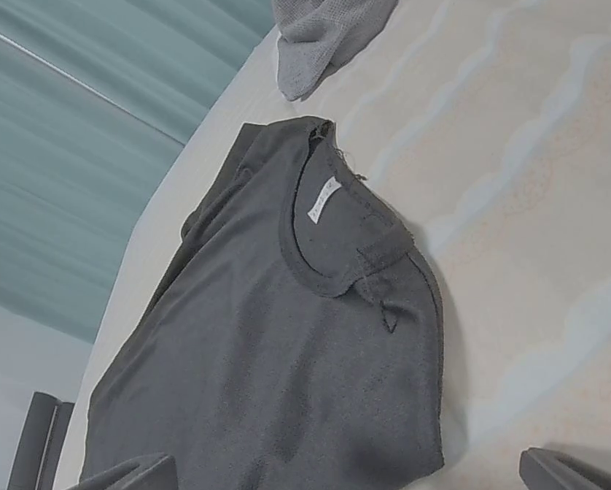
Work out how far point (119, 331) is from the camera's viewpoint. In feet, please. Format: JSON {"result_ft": 2.3}
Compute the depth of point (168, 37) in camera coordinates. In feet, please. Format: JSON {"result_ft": 4.7}
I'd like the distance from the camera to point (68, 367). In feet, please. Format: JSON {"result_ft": 7.1}
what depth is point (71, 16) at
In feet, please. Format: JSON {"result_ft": 4.3}
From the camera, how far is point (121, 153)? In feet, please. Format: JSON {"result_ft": 5.6}
